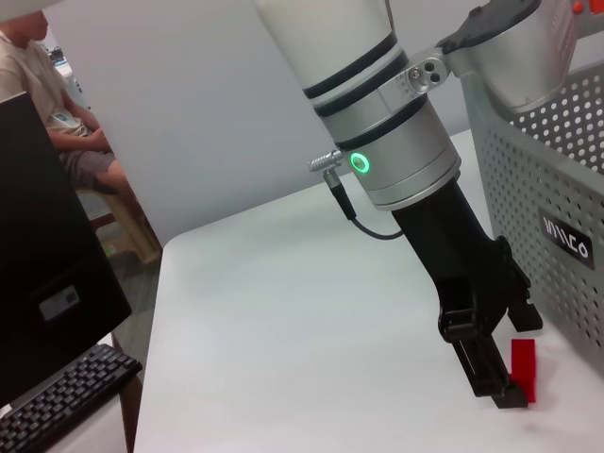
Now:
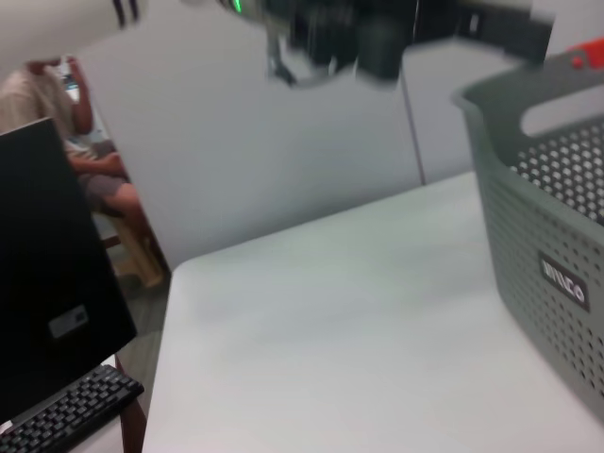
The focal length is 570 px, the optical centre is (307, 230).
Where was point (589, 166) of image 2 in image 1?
[590, 117]
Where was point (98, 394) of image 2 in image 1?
[96, 374]
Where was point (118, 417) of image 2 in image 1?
[117, 396]
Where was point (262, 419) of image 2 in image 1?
[259, 394]
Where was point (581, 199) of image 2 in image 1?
[583, 152]
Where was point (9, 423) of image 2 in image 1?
[8, 407]
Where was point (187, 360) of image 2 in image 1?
[180, 336]
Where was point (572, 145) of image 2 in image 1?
[573, 96]
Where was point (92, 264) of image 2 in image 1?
[79, 243]
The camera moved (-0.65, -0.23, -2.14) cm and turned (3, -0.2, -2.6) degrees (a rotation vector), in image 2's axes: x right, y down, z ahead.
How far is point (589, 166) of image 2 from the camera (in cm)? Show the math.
In image 1: (590, 117)
Lens distortion: small
Without the rotation = (590, 117) rotated by (-3, 0.2, 2.6) degrees = (594, 160)
Parallax in y = 160 − 166 = -6 px, too small to triangulate
Estimated depth ≈ 52.7 cm
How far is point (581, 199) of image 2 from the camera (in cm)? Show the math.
In image 1: (583, 152)
Lens distortion: small
Without the rotation = (583, 152) rotated by (-3, 0.2, 2.6) degrees = (587, 195)
Parallax in x = 587 − 581 = 6 px, too small to triangulate
Estimated depth ≈ 53.8 cm
